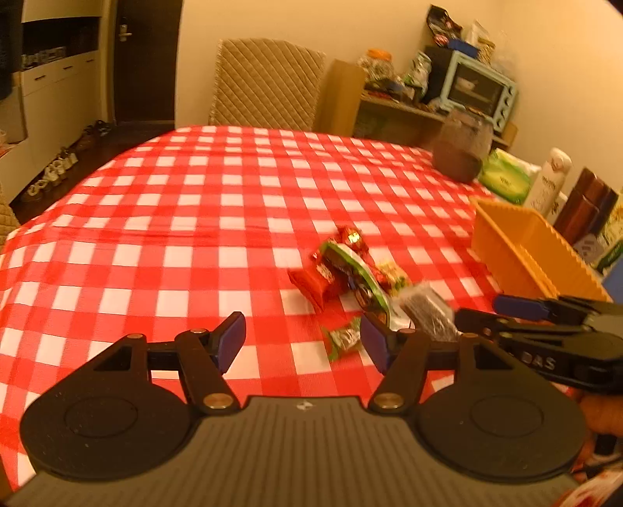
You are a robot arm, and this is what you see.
Distance of the surface at <511, 84> from camera < 48cm? Write 1 for yes and 0 for no. -> 0
Estimate how far from the lens the surface at <402, 142> is. -> Approx. 146.1cm.
farther from camera: the surface at <267, 271> or the surface at <327, 355>? -> The surface at <267, 271>.
